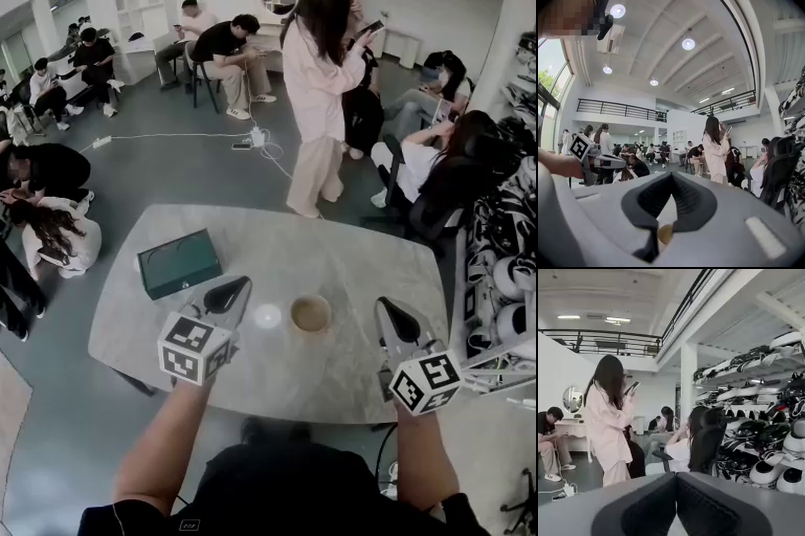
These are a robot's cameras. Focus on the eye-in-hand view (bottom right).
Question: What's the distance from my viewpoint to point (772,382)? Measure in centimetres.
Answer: 132.3 centimetres

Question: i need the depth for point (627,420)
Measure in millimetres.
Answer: 1134 millimetres

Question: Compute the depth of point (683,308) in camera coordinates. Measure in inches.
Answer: 134.7 inches

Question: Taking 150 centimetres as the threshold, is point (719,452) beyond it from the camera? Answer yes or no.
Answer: Yes

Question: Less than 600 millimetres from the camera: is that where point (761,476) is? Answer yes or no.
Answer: No

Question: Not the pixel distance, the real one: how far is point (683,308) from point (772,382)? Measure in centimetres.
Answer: 314.6 centimetres

